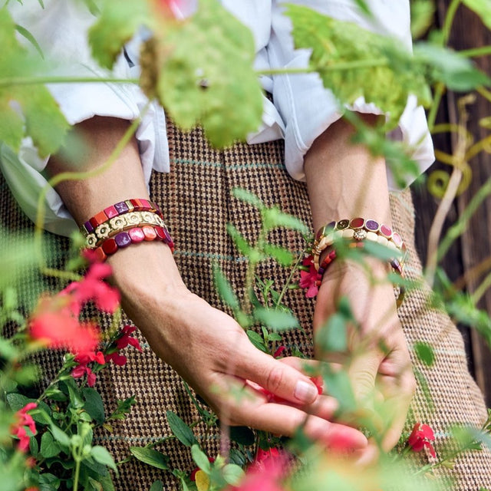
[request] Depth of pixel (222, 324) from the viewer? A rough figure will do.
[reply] 71 centimeters.
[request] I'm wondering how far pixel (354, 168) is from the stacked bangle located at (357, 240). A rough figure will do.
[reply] 8 centimeters.
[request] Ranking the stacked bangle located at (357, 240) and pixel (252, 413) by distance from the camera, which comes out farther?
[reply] The stacked bangle located at (357, 240).
